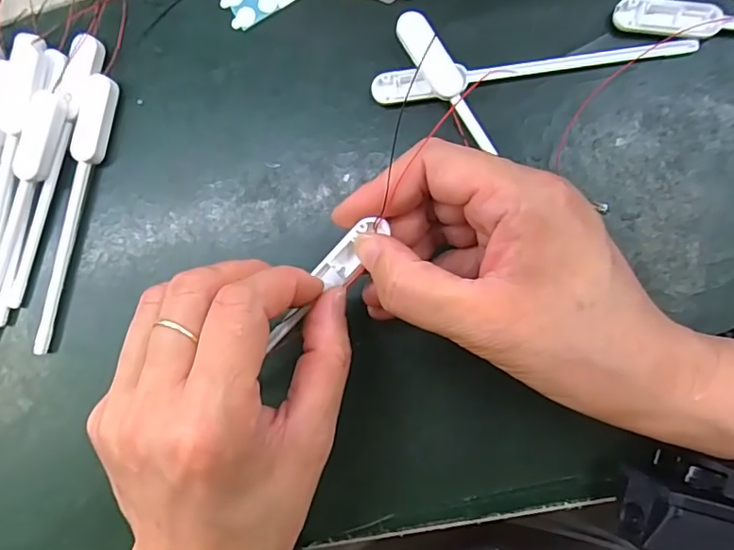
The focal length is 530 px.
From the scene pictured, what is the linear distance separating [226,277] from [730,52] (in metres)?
0.241

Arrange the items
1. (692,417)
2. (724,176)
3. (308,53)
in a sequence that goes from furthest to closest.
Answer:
(308,53) → (724,176) → (692,417)

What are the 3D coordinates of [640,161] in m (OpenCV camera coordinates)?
(0.125, -0.052, 0.243)

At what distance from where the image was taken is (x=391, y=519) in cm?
25.0

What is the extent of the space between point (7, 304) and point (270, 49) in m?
0.191

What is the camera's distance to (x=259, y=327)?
174mm

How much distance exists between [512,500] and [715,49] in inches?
8.77

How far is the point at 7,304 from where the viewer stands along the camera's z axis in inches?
10.99

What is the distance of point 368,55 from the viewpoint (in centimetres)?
26.5

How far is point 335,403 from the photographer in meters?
0.200

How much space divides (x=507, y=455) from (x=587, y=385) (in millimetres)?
84

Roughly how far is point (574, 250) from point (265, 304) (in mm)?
103

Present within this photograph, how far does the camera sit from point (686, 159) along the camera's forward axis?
0.789 ft

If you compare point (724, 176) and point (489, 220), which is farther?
point (724, 176)

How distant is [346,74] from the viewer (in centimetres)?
26.6

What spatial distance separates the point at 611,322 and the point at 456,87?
0.134 m

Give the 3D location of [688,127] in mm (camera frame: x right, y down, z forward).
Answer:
(145, -67, 241)

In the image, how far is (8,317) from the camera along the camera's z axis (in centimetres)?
28.0

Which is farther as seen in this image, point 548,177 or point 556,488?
point 556,488

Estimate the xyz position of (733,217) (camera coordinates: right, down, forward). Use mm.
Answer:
(162, -25, 236)

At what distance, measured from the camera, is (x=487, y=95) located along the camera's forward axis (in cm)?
25.6

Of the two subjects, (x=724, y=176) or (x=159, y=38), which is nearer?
(x=724, y=176)

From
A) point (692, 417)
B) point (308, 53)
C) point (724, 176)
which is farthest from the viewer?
point (308, 53)
